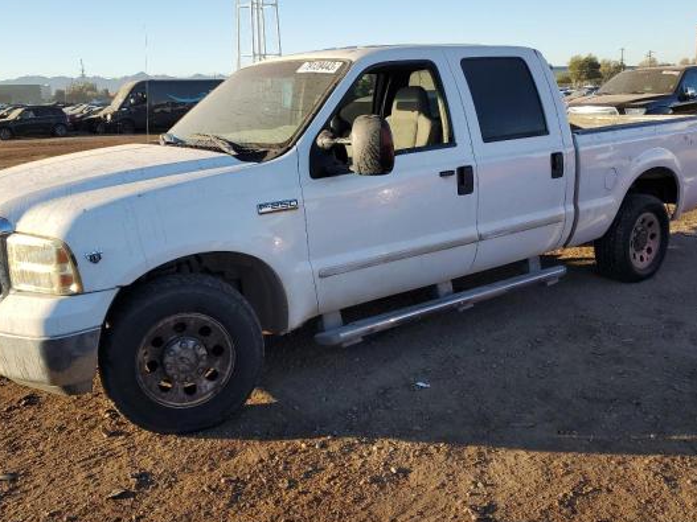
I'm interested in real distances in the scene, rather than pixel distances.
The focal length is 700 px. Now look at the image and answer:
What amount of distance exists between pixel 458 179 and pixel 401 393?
1389 mm

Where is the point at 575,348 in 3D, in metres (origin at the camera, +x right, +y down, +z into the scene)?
(1.50, 0.57, 4.71)

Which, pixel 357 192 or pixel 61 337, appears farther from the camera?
pixel 357 192

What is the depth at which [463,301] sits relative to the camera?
4.69m

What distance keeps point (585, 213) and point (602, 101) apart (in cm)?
805

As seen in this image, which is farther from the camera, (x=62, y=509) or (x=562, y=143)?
(x=562, y=143)

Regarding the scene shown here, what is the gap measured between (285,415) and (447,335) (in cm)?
155

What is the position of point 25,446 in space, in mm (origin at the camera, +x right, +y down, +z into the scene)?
(-1620, 929, 3508)

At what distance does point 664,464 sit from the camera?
3.36m

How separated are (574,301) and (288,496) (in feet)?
10.8

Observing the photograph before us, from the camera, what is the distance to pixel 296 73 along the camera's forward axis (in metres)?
4.38

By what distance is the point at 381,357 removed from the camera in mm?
4557

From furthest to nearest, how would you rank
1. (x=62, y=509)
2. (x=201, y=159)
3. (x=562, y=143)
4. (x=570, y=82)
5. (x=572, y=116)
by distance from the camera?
(x=570, y=82), (x=572, y=116), (x=562, y=143), (x=201, y=159), (x=62, y=509)

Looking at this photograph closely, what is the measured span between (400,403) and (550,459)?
2.89 feet

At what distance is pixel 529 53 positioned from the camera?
17.2 ft

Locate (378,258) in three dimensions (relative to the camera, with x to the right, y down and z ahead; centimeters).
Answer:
(18, -2, 417)

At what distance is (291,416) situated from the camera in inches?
150

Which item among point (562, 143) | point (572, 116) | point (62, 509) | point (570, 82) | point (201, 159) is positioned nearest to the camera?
point (62, 509)

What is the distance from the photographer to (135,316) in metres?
3.29

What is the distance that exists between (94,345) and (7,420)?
3.23ft

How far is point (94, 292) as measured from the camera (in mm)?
3164

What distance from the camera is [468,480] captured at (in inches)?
127
